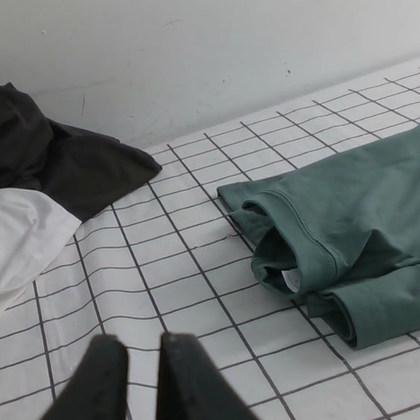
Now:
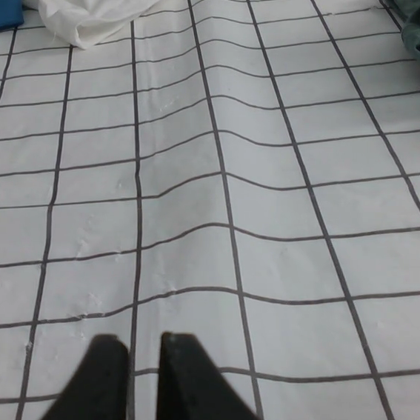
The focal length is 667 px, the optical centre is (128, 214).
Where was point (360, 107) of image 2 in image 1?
[234, 334]
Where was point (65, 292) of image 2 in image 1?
out of view
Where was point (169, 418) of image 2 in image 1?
on the gripper
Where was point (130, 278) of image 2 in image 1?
out of view
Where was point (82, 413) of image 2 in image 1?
on the gripper
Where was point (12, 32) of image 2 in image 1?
out of view
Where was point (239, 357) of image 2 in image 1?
out of view
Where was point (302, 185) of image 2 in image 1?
out of view
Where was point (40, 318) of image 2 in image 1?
out of view
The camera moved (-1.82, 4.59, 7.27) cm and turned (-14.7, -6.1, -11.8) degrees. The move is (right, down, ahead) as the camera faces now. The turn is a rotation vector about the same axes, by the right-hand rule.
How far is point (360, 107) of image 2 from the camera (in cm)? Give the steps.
Same point in image 1: (234, 334)
Lens distortion: small
Without the rotation = (234, 334) rotated by (14.7, 6.1, 11.8) degrees = (296, 190)
Disparity in y = 190 - 107 = 83 px
Pixels from centre = 190 - 214 = -24 px
Depth = (focal length * move down - pixels from centre * move ahead) / disparity = (667 * 4.59 - (-24) * 7.27) / 83 = (3061.53 - (-174.48)) / 83 = 3236.01 / 83 = 39.0 cm
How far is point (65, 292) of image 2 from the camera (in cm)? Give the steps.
Same point in image 1: out of view, so can't triangulate
Depth: about 31.0 cm
